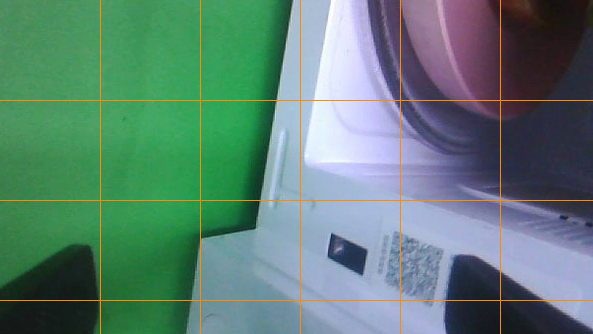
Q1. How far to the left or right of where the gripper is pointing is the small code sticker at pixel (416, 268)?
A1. Right: 2.1 inches.

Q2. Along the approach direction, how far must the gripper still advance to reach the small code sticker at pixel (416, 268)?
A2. About 2.3 inches.

